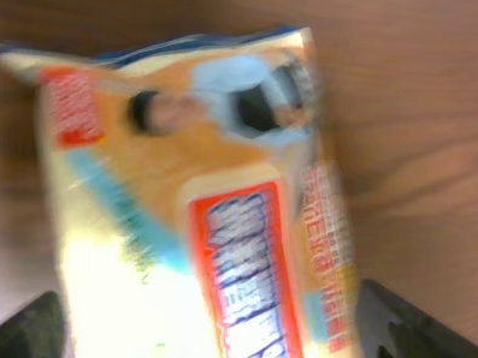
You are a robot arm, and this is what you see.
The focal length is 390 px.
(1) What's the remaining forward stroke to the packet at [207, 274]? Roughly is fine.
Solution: Approximately 4 cm.
